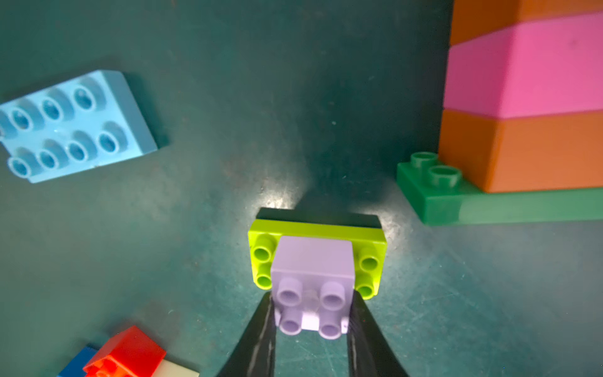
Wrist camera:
The lilac brick at (312, 275) is the target; the vertical direction the blue brick at (76, 127) needs to travel in the image is down.
With respect to the blue brick at (76, 127), the fingertips show up on the right side of the frame.
Since the blue brick at (76, 127) won't move, the lilac brick at (312, 275) must go to the left in the image to meet it.
